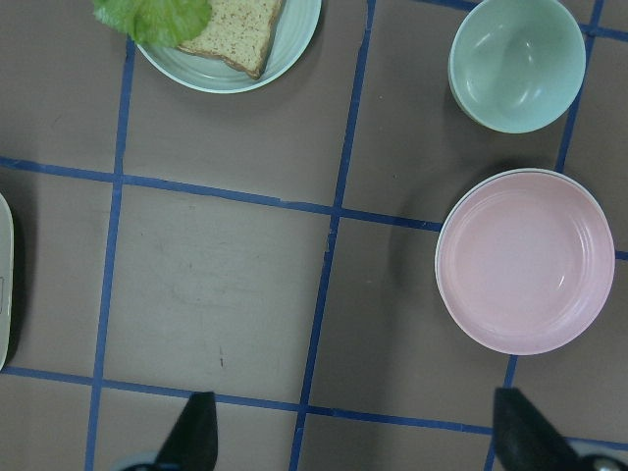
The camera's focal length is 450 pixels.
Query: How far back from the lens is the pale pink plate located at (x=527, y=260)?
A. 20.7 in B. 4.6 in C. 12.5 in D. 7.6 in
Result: A
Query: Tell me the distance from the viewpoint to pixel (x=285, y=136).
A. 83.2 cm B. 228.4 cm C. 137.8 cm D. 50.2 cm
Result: D
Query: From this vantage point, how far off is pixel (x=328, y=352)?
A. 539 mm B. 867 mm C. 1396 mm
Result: A
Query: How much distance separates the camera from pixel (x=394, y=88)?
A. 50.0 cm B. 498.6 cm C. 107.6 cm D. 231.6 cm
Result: A
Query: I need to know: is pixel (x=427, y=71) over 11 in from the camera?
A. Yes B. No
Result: A
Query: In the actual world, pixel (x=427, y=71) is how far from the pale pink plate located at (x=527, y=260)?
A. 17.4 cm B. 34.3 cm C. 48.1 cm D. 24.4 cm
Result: D
